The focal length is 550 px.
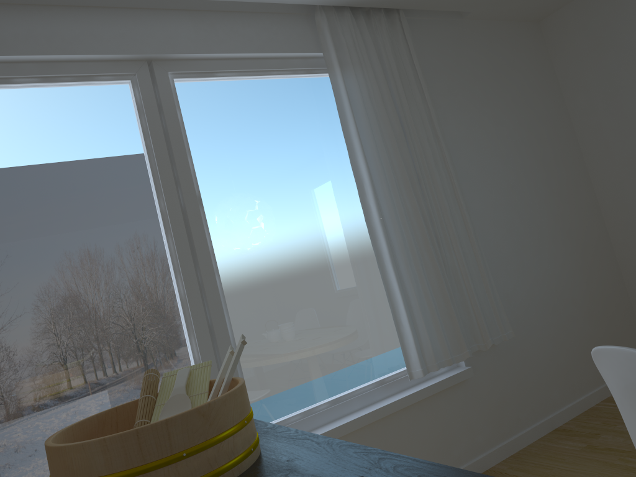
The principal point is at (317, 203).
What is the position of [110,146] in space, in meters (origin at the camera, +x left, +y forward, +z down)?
(0.95, 2.52, -0.26)

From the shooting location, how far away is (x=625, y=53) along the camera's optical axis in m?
3.76

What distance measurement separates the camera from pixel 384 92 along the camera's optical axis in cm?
320

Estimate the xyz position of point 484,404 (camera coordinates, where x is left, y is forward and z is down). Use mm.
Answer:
(-942, 3106, 1135)

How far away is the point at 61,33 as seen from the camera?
8.00 feet

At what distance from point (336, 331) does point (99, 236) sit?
49.8 inches

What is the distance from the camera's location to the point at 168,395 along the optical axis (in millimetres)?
1197

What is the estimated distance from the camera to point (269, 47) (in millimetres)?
2969

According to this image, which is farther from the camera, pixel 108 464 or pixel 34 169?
pixel 34 169

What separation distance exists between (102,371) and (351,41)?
84.5 inches

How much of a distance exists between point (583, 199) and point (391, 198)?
1.83 metres

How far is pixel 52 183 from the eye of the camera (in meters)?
2.36

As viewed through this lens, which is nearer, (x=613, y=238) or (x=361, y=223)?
(x=361, y=223)

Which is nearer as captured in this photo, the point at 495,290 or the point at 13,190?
the point at 13,190

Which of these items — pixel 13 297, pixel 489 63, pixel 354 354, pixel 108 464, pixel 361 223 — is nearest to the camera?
pixel 108 464

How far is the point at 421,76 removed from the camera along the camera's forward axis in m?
3.38

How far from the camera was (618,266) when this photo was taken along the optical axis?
13.2 feet

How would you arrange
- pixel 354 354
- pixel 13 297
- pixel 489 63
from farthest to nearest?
1. pixel 489 63
2. pixel 354 354
3. pixel 13 297

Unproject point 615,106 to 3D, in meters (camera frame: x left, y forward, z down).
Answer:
(-2.10, 3.87, -0.68)

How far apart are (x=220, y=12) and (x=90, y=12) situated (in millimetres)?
646

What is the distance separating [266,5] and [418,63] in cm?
100

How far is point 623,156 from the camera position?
387 cm

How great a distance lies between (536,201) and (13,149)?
312cm
